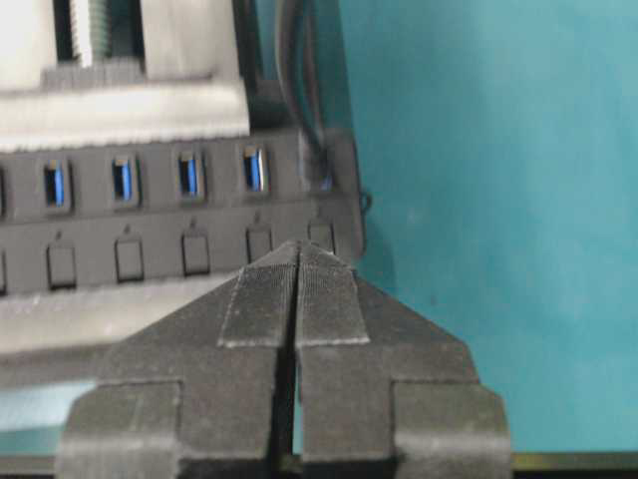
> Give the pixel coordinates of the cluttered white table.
I can't tell, because I don't see any cluttered white table.
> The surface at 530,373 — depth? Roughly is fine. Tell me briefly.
It's about 27 cm away.
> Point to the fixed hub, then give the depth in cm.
169,219, 21 cm
